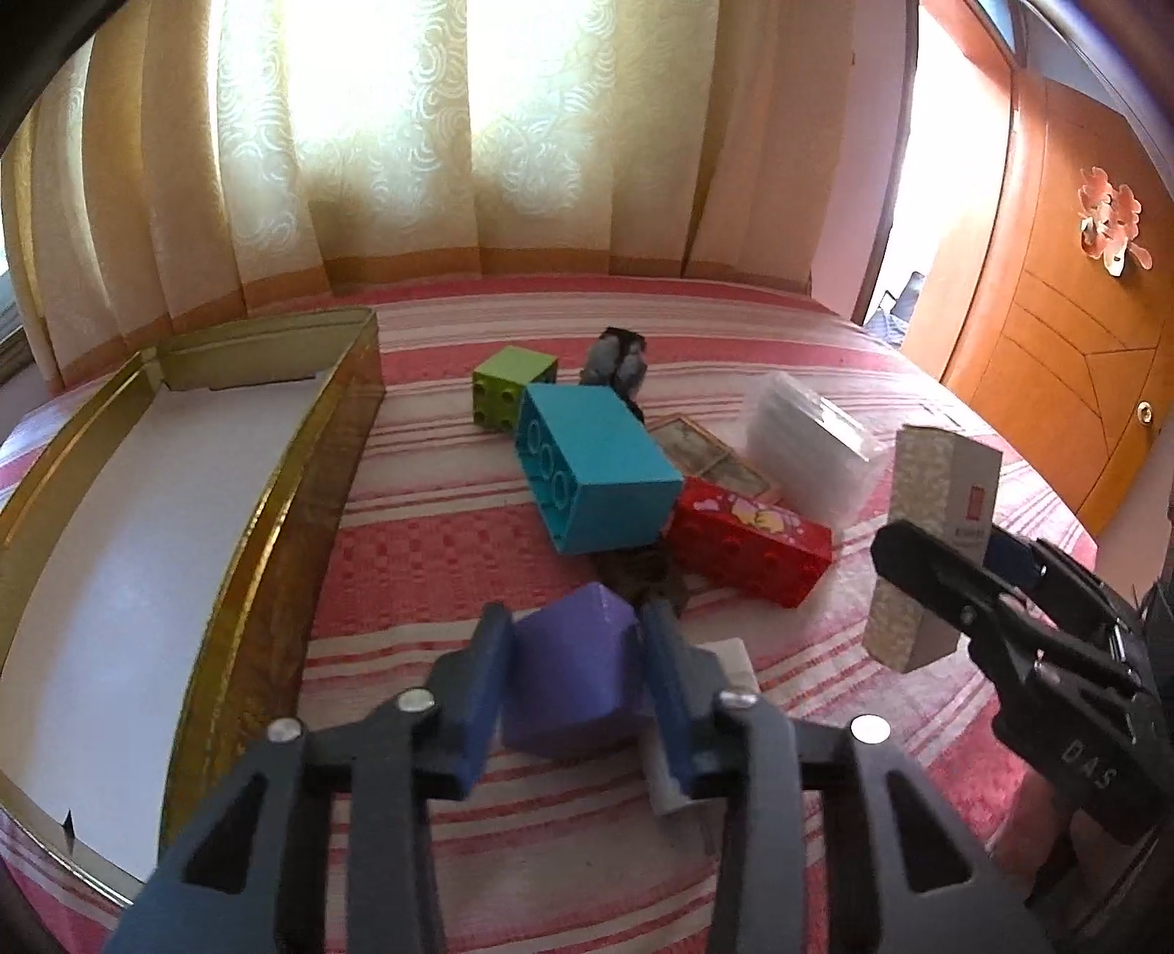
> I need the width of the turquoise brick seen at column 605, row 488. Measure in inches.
1.9 in
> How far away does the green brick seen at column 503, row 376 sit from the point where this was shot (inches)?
8.3 in
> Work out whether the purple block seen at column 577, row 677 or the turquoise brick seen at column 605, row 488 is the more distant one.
the turquoise brick
